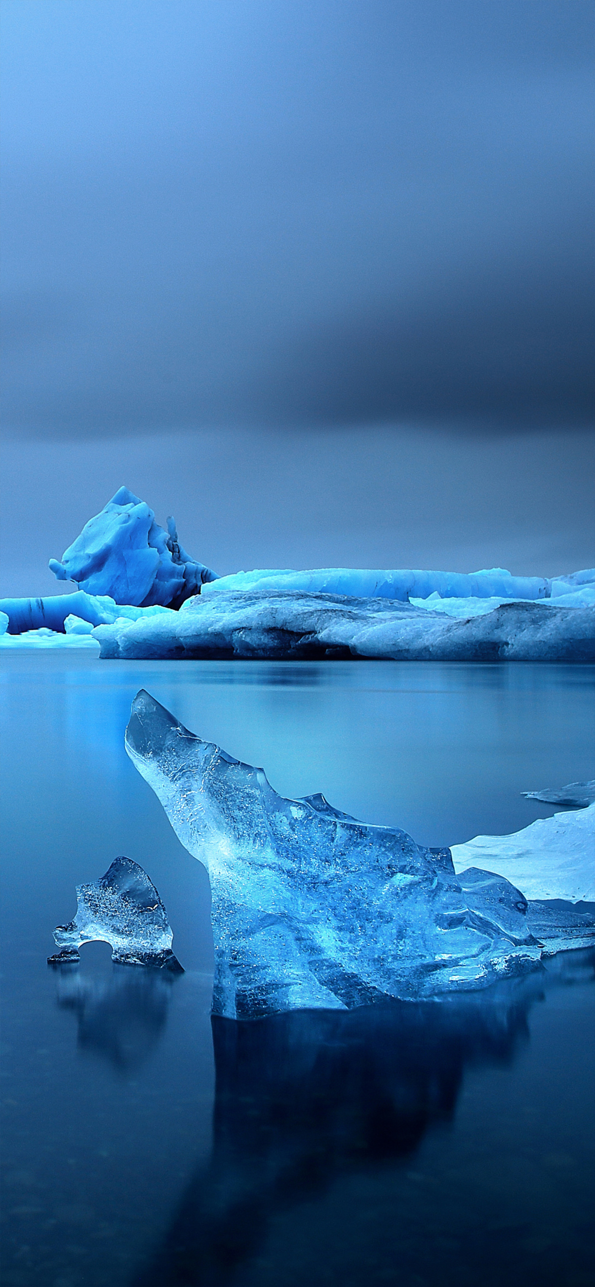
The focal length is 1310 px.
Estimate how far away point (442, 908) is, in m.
3.507
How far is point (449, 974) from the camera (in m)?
3.431
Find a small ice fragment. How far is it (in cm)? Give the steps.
Position in the image: (120, 919)
Opposite edges: (57, 925), (169, 924)
Span in the image = √((169 - 57)² + (925 - 924)²) = 112 px
Real span ≈ 31.4 cm
Distance from the camera = focal length · real span / span in the image = 1310 · 31.4 / 112 = 367.3 cm
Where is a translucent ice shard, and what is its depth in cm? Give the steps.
Position in the image: (319, 888)
Opposite edges: (126, 749), (490, 981)
Span in the image = √((490 - 126)² + (981 - 749)²) = 432 px
Real span ≈ 113.4 cm
Distance from the camera = focal length · real span / span in the image = 1310 · 113.4 / 432 = 343.9 cm
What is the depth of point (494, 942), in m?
3.534
